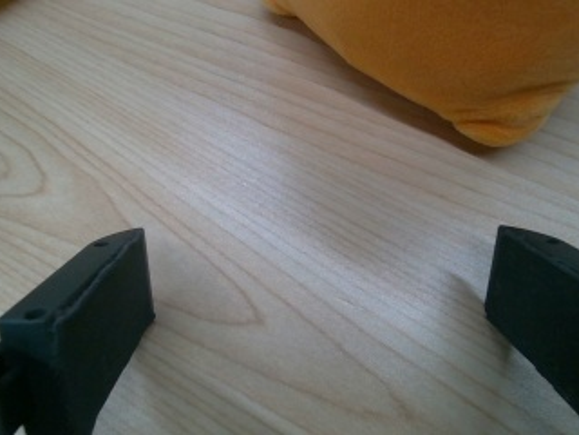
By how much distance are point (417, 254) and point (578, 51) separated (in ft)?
0.20

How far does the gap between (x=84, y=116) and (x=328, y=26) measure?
0.09 m

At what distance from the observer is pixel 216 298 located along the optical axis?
0.337ft

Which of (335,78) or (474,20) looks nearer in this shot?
(474,20)

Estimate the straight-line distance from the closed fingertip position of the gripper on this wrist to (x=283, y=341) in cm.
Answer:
2.8

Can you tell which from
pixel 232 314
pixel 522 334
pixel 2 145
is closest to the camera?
pixel 522 334

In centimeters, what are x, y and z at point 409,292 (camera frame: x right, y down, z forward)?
(3.2, 2.0, 10.4)

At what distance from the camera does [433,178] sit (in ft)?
0.40

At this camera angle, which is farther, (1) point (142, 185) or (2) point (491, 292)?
(1) point (142, 185)

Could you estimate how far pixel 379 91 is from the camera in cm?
13.9

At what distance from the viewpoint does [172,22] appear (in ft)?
0.51

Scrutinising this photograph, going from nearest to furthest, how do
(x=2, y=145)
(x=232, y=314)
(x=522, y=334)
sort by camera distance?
1. (x=522, y=334)
2. (x=232, y=314)
3. (x=2, y=145)

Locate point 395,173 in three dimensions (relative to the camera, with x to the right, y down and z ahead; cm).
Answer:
(3.3, -1.4, 12.2)

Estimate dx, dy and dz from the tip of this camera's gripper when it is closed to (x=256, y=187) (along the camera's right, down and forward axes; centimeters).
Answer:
(-1.7, -1.8, 0.7)

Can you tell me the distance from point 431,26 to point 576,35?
30 mm

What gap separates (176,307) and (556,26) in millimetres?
109

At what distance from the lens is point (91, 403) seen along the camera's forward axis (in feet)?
0.21

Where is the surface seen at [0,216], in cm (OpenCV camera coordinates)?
(-8.5, 0.0, 11.3)

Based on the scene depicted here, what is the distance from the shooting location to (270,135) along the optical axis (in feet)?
0.42

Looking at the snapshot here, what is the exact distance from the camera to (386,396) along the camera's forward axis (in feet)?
0.30

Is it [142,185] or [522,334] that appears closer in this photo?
[522,334]

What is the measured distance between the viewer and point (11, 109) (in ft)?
0.43

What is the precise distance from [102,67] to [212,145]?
2.23 inches

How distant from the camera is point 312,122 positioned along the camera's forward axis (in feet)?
0.43

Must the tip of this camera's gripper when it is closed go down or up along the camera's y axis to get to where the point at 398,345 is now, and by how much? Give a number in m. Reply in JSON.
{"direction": "down", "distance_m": 0.023}

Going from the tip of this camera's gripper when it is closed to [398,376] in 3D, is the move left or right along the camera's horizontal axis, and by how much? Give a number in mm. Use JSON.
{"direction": "right", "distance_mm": 19}

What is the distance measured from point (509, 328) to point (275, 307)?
2.10 inches
